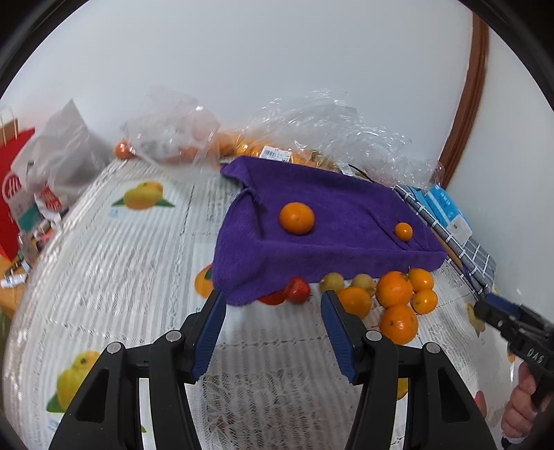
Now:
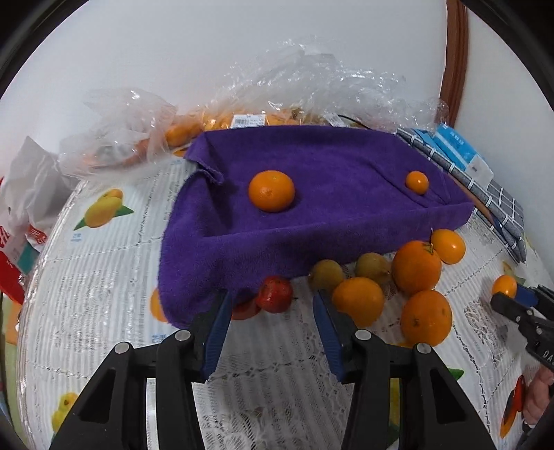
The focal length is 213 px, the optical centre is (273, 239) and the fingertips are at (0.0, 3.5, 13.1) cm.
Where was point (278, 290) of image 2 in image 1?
[302, 287]
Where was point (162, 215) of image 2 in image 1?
[204, 216]
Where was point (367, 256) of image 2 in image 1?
[361, 276]
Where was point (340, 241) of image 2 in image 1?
[343, 262]
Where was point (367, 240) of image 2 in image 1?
[360, 266]
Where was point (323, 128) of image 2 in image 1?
[335, 174]
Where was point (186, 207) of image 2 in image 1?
[239, 215]
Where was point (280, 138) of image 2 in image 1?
[301, 177]
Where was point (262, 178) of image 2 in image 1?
[293, 207]
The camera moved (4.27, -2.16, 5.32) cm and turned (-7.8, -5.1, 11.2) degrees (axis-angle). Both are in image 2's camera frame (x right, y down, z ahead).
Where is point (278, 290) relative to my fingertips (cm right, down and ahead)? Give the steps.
Match in image 1: (302, 287)
Lens distortion: small
Corrected for the turn = (302, 287) rotated by (7.8, 5.1, -11.2) degrees = (327, 250)
Parallax in x = 327 - 278 = 49 px
Pixels from centre = 327 - 273 = 54 px
Depth = (focal length × move right - pixels from centre × move ahead) / parallax = (213 × 4.27 - 54 × 5.32) / 49 = (909.51 - 287.28) / 49 = 622.23 / 49 = 12.7 cm
Right of the camera = (x - centre x) × depth / focal length = (278 - 273) × 12.7 / 213 = 0.3 cm
Down from the camera = (y - centre y) × depth / focal length = (290 - 239) × 12.7 / 213 = 3.0 cm
Offset = (right, down, depth) - fingertips = (0.3, 3.0, 12.7) - (0.0, 3.5, 13.1) = (0.3, -0.5, -0.4) cm
Would closing now pinch that exact spot? yes
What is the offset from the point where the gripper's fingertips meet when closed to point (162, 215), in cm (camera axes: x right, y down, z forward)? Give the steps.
Match in image 1: (204, 216)
Lens distortion: too large to triangulate
Depth ≈ 19.1 cm
Right of the camera ≈ -11.0 cm
Down from the camera ≈ -2.4 cm
Offset = (right, down, depth) - fingertips = (-11.0, -2.4, 19.1) - (0.0, 3.5, 13.1) = (-11.0, -5.9, 6.0) cm
Would closing now pinch that exact spot? no
